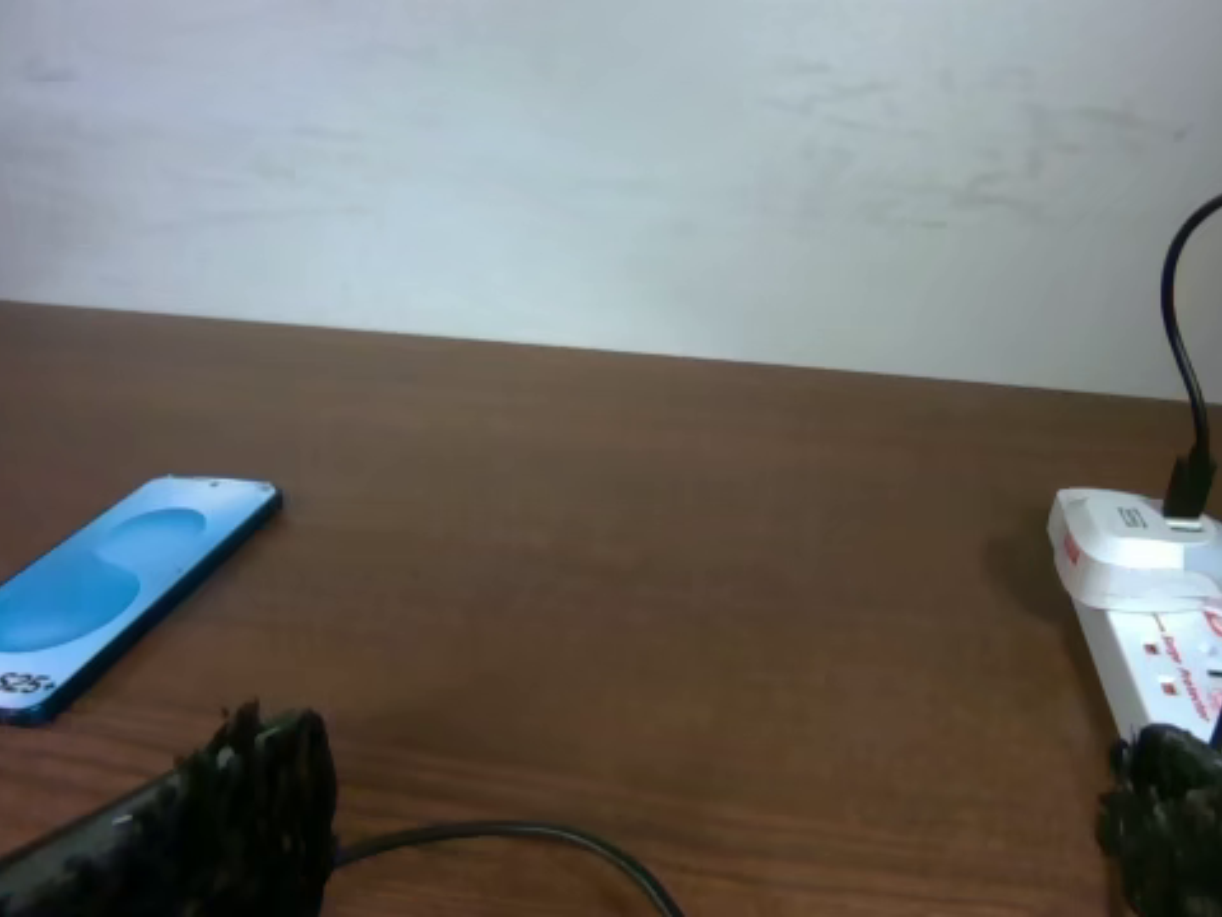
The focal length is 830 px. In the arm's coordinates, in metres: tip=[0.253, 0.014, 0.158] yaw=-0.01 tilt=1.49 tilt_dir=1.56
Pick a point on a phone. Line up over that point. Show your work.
Phone: at (21, 650)
Going straight down, the gripper lands: below the picture
Offset right in the picture ~ -0.276 m
Offset up in the picture ~ 0.174 m
Picture right, in the arm's axes = (cos(yaw), sin(yaw)) = (cos(-0.01), sin(-0.01)) = (1.000, -0.010)
Picture up, in the arm's axes = (-sin(yaw), cos(yaw)) = (0.010, 1.000)
Move = offset right * picture right + offset up * picture up = -0.276 * (1.000, -0.010) + 0.174 * (0.010, 1.000) = (-0.274, 0.177) m
Goal = tip + move = (0.253, 0.014) + (-0.274, 0.177) = (-0.021, 0.191) m
Distance to move = sqrt((-0.274)**2 + 0.177**2) = 0.326 m
Lined up already (within 0.02 m)? 0.326 >= 0.02, so no
